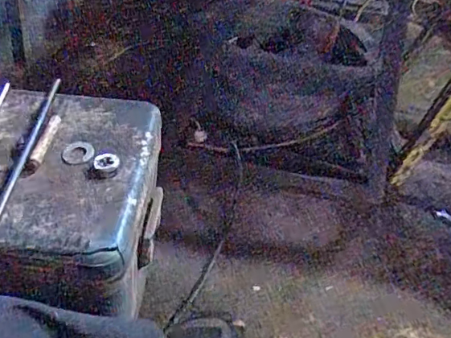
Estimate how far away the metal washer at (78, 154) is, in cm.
65.8
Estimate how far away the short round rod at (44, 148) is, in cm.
64.8
